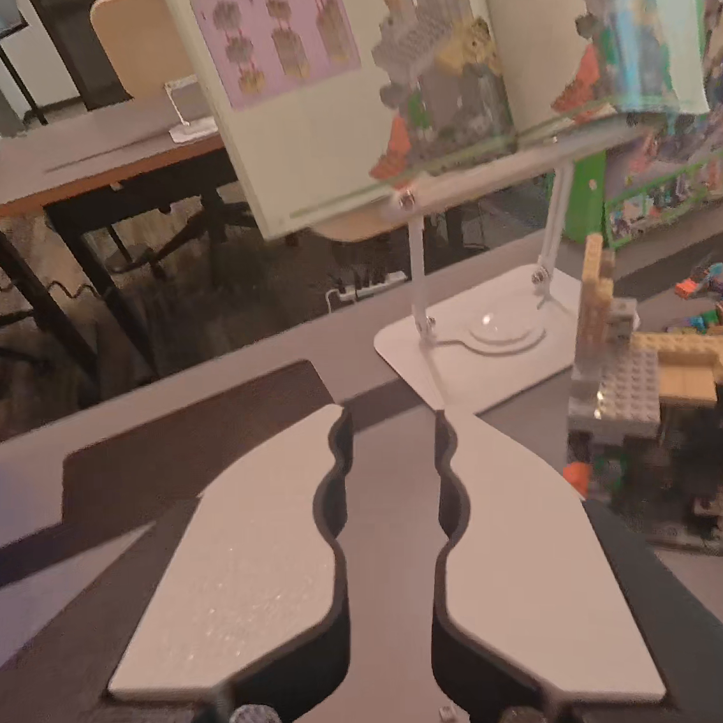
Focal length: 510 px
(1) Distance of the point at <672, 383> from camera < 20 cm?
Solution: no
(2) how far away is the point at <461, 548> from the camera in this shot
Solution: Close to 7.8 cm.
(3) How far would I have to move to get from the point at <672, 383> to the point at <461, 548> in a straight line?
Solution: Close to 28.4 cm.
